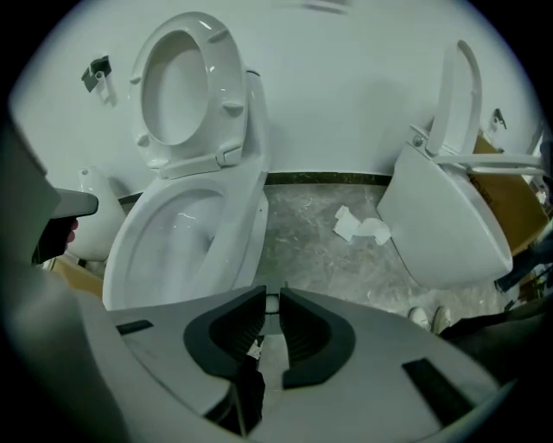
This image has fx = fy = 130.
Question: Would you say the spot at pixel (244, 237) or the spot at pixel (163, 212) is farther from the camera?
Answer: The spot at pixel (163, 212).

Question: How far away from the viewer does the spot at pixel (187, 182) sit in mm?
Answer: 317 mm.

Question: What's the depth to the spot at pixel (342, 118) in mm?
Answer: 496 mm.

